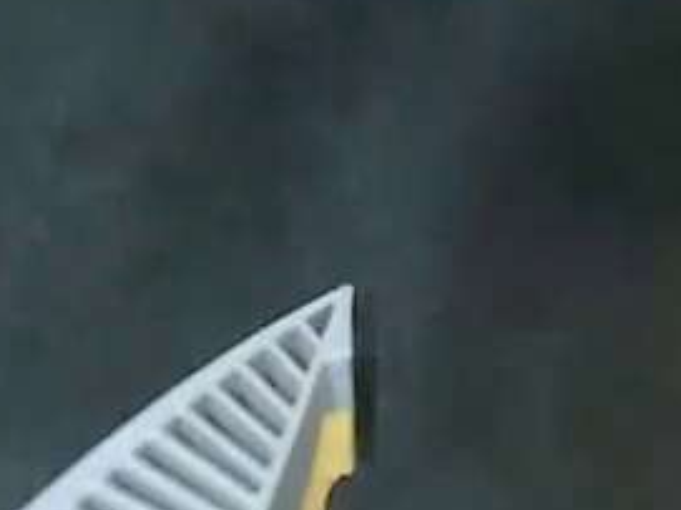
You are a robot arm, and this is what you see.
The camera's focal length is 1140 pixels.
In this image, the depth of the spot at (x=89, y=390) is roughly 17.6 cm.
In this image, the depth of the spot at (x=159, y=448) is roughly 10.2 cm.
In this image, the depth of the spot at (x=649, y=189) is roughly 16.3 cm.
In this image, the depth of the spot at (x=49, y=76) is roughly 16.1 cm.
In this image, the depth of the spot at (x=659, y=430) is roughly 17.6 cm.
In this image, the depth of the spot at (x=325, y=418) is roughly 11.4 cm.
